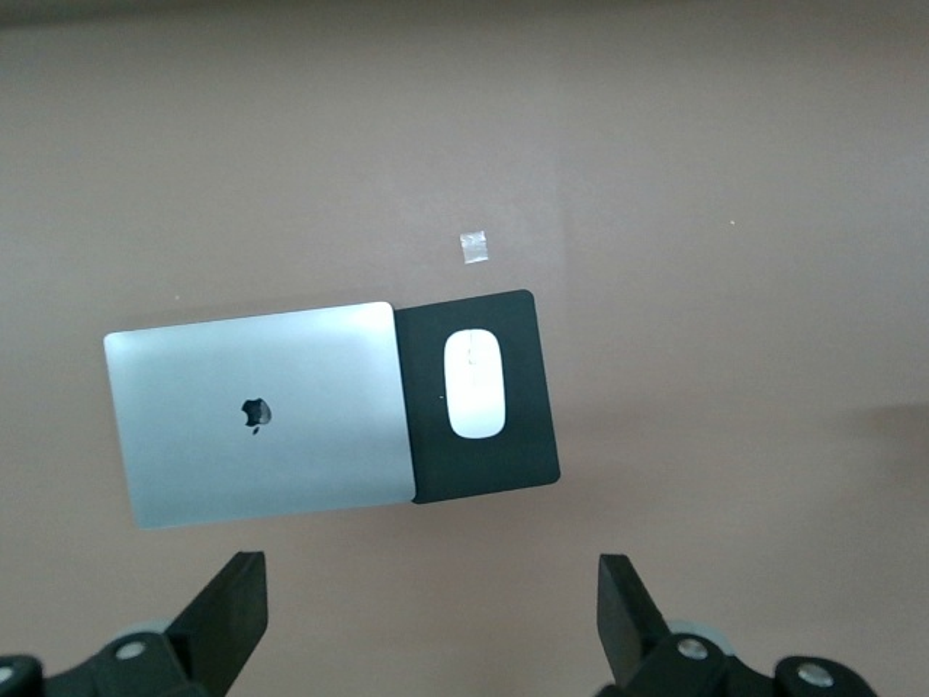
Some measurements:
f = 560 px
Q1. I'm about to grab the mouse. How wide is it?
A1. About 2.3 inches.

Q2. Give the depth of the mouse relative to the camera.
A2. About 23.1 inches.

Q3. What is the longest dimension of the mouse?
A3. About 4.5 inches.

